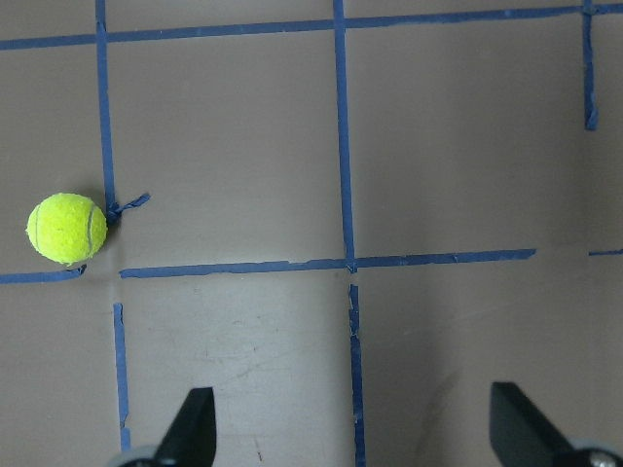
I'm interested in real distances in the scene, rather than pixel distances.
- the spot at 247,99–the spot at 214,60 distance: 5 cm
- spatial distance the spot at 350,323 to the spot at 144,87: 32 cm
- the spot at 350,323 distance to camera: 46 cm
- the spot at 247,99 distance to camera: 45 cm
